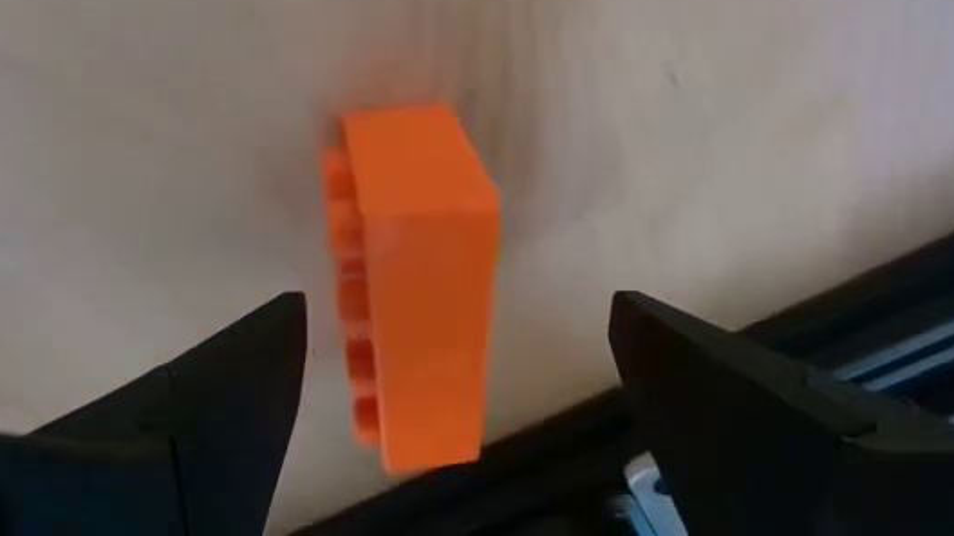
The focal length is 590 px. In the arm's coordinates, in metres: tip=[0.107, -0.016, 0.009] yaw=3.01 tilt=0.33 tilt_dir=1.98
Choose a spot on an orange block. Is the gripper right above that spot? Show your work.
Orange block: at (414, 277)
Spot straight below the gripper: (458, 314)
Error right in the image ~ -0.011 m
Error up in the image ~ 0.023 m
Image right, in the arm's axes = (cos(yaw), sin(yaw)) = (cos(3.01), sin(3.01)) = (-0.991, 0.131)
Image up, in the arm's axes = (-sin(yaw), cos(yaw)) = (-0.131, -0.991)
Move = error right * image right + error up * image up = -0.011 * (-0.991, 0.131) + 0.023 * (-0.131, -0.991) = (0.008, -0.024) m
Target = tip + move = (0.107, -0.016) + (0.008, -0.024) = (0.115, -0.040) m
Length of the move = sqrt(0.008**2 + (-0.024)**2) = 0.025 m
Lined up (within 0.02 m)? 0.025 >= 0.02, so no
